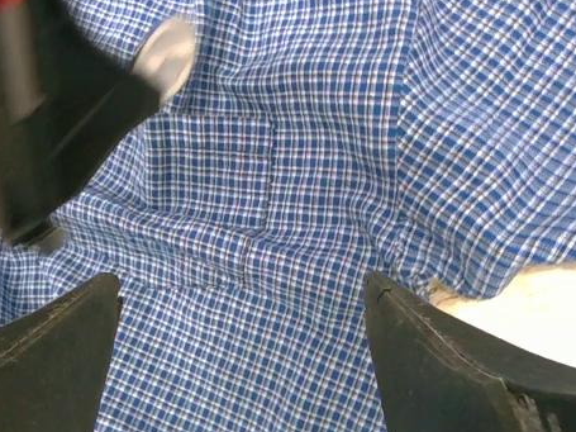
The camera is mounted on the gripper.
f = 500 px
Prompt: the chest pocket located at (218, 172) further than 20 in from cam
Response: no

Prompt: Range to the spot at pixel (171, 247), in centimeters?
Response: about 26.5 cm

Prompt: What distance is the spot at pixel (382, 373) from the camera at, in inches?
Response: about 5.1 in

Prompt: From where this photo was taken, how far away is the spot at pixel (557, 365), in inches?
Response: about 3.2 in

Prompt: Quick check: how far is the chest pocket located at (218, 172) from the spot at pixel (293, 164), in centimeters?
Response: about 4.1 cm

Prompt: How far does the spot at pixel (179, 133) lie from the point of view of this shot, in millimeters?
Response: about 260 mm

